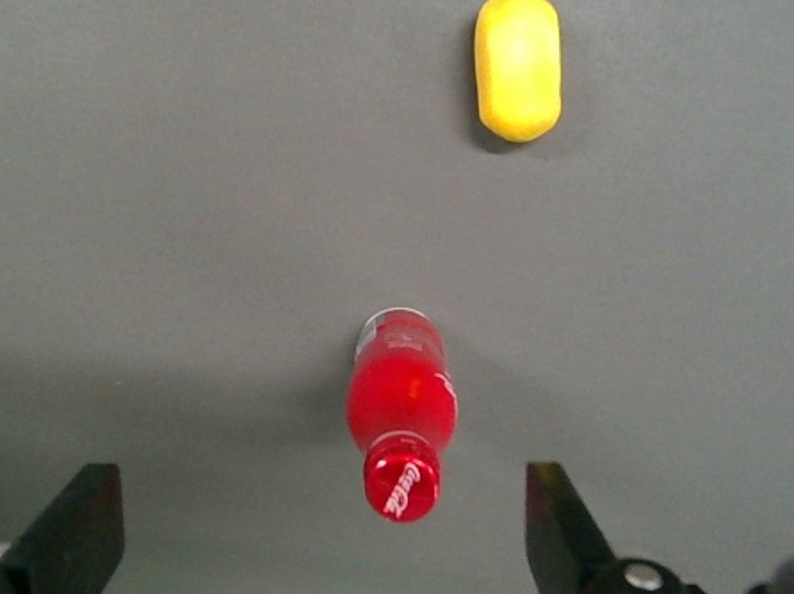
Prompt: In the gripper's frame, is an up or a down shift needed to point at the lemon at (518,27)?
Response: up

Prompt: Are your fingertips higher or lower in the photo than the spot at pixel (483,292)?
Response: lower

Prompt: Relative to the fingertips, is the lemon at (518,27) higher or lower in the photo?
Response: higher

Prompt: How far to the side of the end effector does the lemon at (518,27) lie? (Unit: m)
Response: right: 0.092

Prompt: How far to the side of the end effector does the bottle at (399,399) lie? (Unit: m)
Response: right: 0.026

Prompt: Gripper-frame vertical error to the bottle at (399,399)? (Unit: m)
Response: down: 0.031

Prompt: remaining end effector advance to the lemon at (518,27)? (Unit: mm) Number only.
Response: 226

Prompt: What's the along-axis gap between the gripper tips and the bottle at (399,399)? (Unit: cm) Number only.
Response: 13.2

